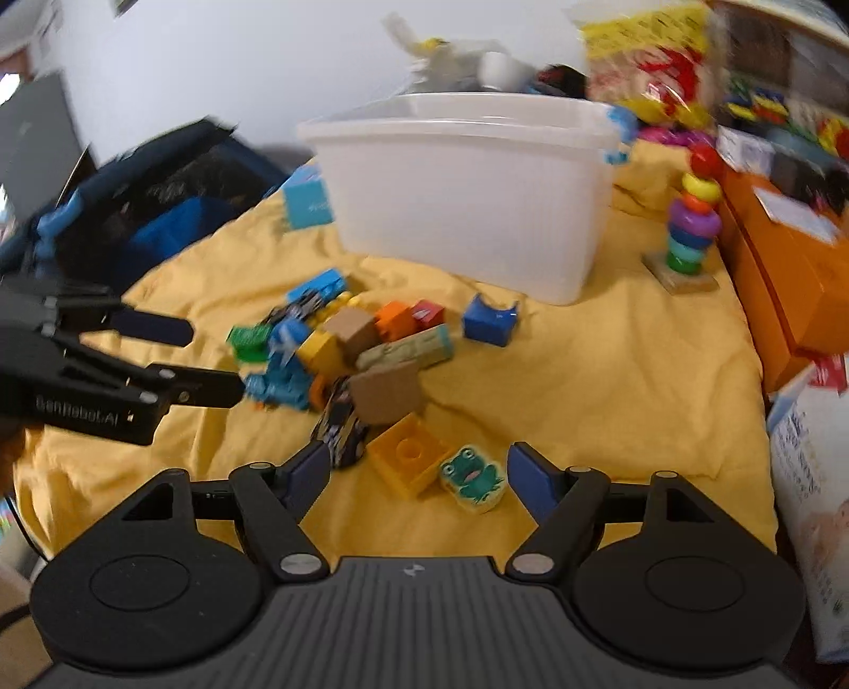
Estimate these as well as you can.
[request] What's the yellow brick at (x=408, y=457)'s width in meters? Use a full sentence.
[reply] The breadth of the yellow brick at (x=408, y=457) is about 0.037 m.
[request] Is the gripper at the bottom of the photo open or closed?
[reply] It is open.
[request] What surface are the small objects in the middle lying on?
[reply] They are lying on a wrinkled yellow-orange cloth.
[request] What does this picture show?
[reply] Two dark robot grippers reach towards a pile of colourful blocks and small toys on a yellow cloth, with a large white plastic tub behind them.
